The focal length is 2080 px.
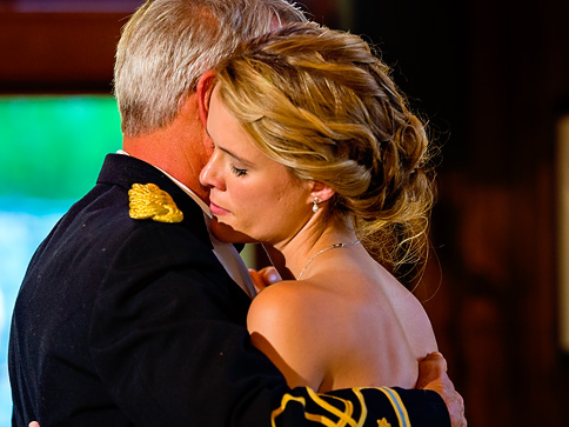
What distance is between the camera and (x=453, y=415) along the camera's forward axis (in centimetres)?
280

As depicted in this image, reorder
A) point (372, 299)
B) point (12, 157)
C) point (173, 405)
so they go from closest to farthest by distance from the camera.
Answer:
1. point (173, 405)
2. point (372, 299)
3. point (12, 157)

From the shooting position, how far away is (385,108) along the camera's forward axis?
2.85 m

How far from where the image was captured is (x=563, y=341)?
30.2ft

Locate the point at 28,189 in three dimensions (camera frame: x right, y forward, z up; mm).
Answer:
(-1183, 9598, 109)

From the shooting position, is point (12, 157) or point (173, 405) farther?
point (12, 157)

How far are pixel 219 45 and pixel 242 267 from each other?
41 centimetres

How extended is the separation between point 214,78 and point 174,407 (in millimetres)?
686

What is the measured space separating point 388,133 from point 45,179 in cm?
681

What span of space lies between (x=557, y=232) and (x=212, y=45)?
6.37 meters

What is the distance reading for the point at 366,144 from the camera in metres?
2.82

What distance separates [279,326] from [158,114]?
63cm

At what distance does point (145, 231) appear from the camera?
2645 millimetres

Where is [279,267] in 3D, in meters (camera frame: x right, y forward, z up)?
(-0.01, 3.26, -0.08)

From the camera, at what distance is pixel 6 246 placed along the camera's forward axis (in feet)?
31.4

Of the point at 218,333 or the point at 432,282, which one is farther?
the point at 432,282

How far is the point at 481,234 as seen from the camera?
33.2 feet

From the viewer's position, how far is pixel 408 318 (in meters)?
3.03

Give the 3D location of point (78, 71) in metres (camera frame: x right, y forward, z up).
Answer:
(-0.93, 9.38, 0.64)

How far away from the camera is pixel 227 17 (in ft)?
10.0

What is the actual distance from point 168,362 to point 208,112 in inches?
24.5

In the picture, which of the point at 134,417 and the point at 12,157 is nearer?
the point at 134,417

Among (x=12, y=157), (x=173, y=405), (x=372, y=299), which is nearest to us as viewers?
(x=173, y=405)
